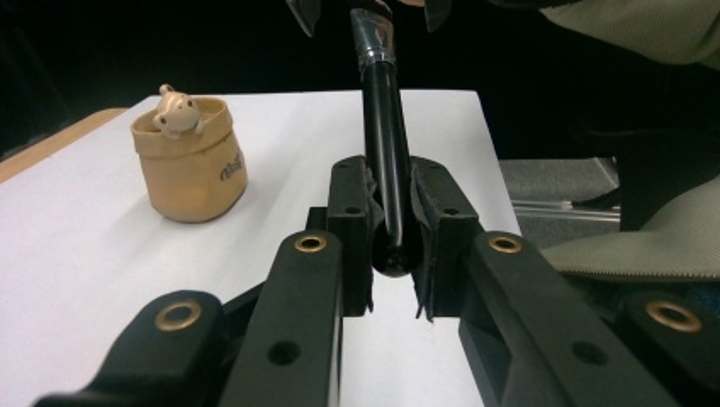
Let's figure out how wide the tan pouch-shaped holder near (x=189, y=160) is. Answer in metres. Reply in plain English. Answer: About 0.073 m.
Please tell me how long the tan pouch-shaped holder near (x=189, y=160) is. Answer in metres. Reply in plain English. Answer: About 0.106 m.
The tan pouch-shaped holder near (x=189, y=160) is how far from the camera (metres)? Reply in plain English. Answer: I'd say 0.273 m.
